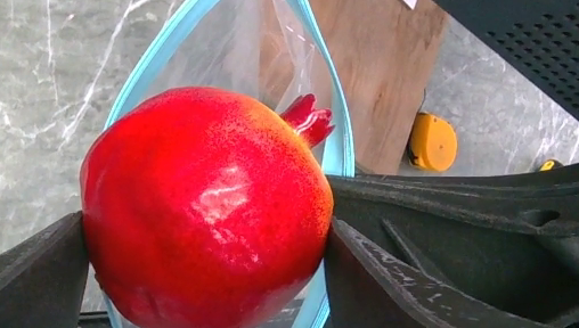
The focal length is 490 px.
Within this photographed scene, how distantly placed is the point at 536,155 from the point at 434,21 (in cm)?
29.2

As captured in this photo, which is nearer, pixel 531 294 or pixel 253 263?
pixel 253 263

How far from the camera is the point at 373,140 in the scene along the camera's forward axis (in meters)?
0.493

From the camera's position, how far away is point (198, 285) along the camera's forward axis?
0.110 metres

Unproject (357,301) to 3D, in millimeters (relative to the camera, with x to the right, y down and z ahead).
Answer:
(15, 31, 114)

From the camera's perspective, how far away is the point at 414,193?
164 millimetres

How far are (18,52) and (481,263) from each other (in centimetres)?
28.9

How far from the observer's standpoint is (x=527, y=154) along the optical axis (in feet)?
2.334

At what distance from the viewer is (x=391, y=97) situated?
509mm

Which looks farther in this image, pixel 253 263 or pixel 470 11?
pixel 470 11

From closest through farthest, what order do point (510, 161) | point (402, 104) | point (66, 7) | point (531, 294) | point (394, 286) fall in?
point (394, 286) < point (531, 294) < point (66, 7) < point (402, 104) < point (510, 161)

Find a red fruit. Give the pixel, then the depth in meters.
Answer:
(204, 178), 0.109 meters

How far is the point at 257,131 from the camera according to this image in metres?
0.120

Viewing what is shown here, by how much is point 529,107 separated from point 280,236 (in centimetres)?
68.3

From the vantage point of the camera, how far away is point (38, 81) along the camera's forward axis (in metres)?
0.304

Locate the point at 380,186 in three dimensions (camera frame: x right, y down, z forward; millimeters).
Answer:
(30, 8, 169)

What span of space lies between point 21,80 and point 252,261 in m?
0.258

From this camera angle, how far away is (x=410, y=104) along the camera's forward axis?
52.9 centimetres
